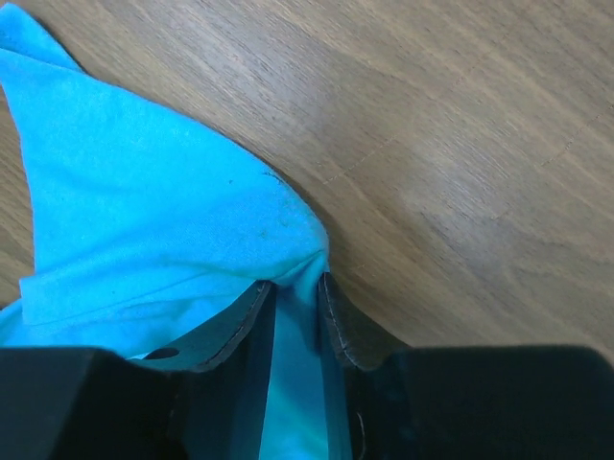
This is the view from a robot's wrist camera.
What's the camera depth reading for the spot at pixel (73, 62)? Report lengths in centimeters. Leave out the unit. Answer: 15.6
Camera distance of the spot at pixel (119, 304)? Report lengths in centimeters. Leave out the unit. Answer: 16.0
The spot at pixel (572, 38) — depth? Report lengths in centimeters. Leave out the unit. Answer: 13.1
Check whether the spot at pixel (504, 92) lies at a greater depth than the spot at pixel (136, 202). True or false? Answer: false
